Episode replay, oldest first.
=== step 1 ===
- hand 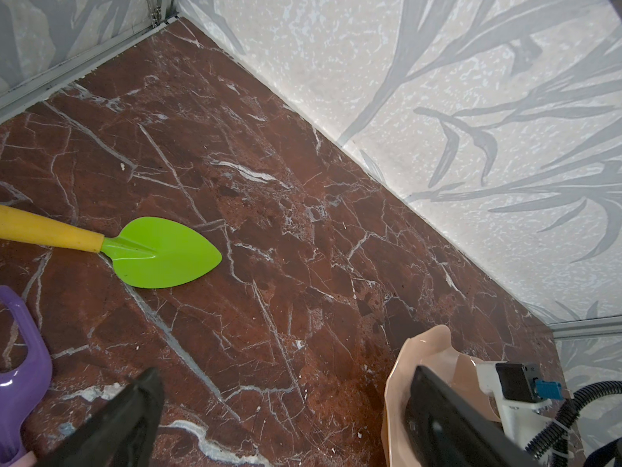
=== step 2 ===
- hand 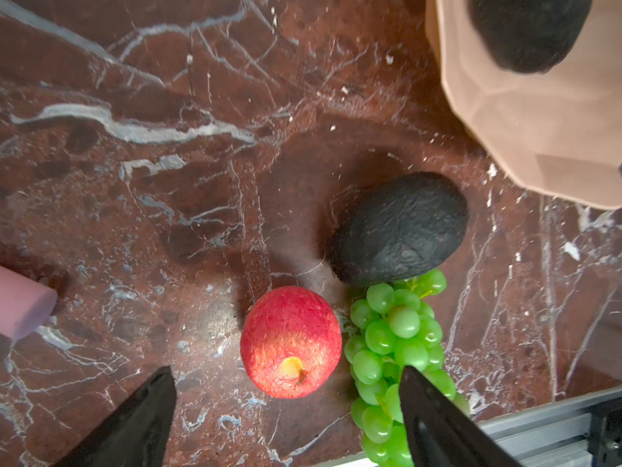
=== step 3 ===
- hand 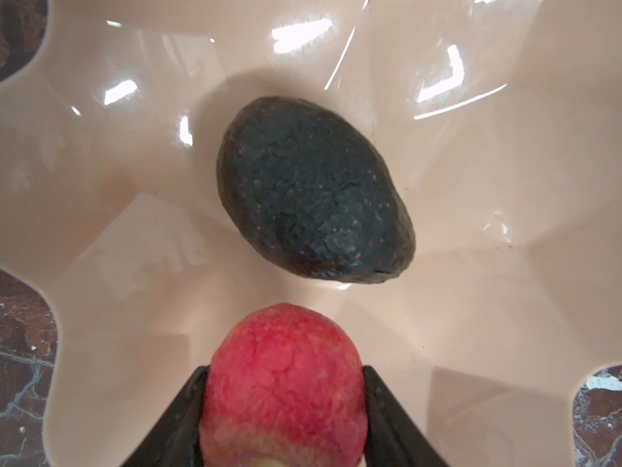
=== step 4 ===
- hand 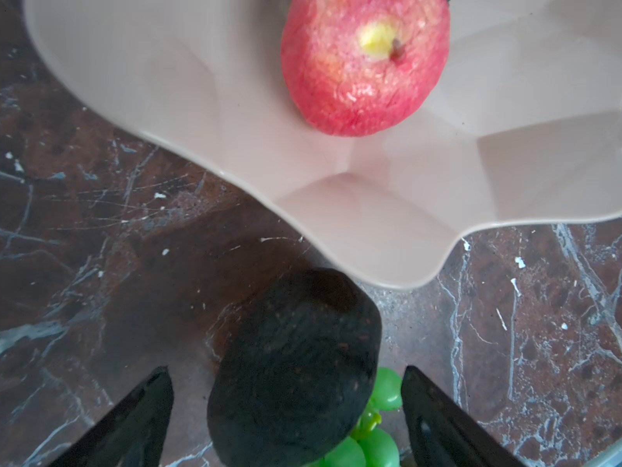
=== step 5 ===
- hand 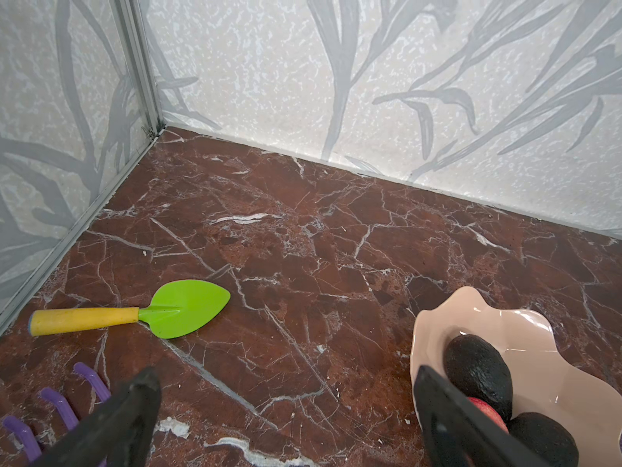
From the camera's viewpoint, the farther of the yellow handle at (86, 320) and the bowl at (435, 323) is the bowl.
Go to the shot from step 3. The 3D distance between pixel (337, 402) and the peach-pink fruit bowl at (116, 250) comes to 10 cm.
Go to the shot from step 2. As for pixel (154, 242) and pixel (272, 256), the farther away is pixel (272, 256).
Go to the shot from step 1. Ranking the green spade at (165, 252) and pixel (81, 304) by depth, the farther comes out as the green spade at (165, 252).
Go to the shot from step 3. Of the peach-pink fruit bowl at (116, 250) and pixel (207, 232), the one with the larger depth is pixel (207, 232).
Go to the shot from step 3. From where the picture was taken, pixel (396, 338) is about 15 cm away.
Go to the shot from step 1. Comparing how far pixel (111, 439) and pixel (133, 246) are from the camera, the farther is pixel (133, 246).
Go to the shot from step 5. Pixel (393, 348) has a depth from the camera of 37 cm.
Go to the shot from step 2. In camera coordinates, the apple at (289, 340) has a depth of 13 cm.
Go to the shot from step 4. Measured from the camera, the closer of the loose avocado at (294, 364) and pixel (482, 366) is the loose avocado at (294, 364).
